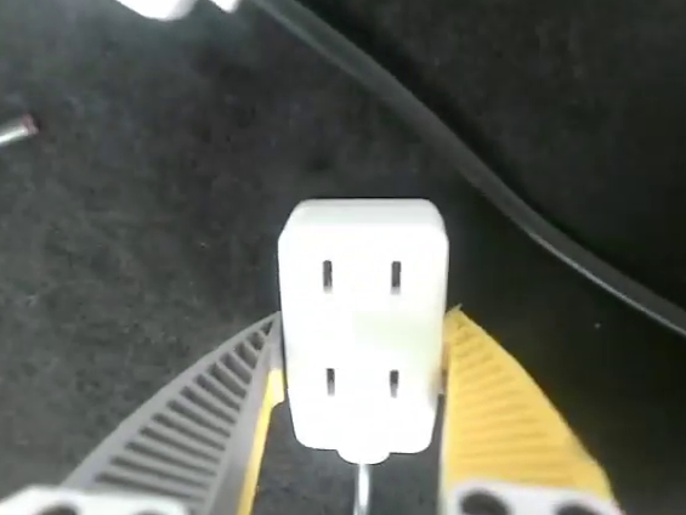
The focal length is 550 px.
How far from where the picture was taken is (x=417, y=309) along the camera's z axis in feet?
0.36

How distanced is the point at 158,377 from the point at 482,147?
3.70 inches

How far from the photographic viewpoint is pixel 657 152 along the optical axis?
4.36 inches

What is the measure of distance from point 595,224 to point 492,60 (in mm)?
40

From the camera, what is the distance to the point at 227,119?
11.6 cm

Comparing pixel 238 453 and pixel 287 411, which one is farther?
pixel 287 411

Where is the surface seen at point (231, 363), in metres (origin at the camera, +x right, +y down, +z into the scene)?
(-0.022, 0.021, 0.110)

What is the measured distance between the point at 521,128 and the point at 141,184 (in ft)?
0.27

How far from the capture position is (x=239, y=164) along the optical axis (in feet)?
0.39

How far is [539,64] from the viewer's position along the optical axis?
0.353 ft

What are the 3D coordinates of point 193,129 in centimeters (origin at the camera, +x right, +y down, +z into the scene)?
(-3.2, -2.8, 11.8)

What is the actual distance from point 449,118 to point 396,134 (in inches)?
0.43

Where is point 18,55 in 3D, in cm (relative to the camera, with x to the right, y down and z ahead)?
(-6.9, -4.3, 11.6)

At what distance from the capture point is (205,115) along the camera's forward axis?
0.12m

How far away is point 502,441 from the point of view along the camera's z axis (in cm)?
9.1

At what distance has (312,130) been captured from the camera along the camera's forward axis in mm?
114

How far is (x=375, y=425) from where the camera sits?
125 mm

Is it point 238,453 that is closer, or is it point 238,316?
point 238,453

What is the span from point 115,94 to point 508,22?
82 mm

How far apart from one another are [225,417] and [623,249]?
0.09 metres
